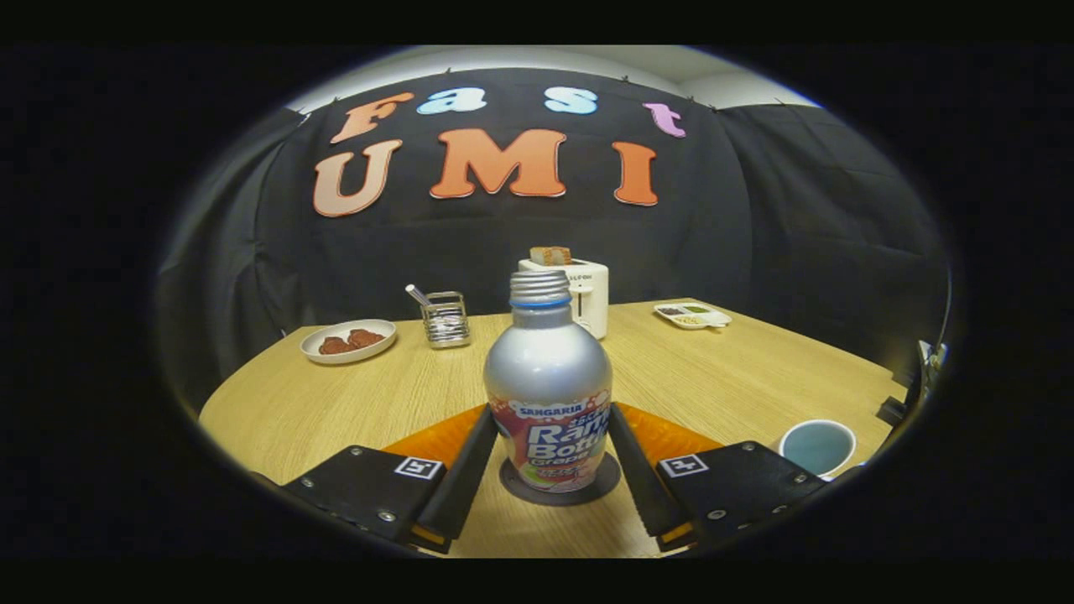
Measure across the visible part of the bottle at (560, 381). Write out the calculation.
Real span ≈ 5.6 cm
Opposite edges: (485, 381), (611, 381)
Span in the image = 611 - 485 = 126 px
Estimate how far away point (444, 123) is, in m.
0.510
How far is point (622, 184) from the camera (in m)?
0.636
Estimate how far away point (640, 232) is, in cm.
68.7
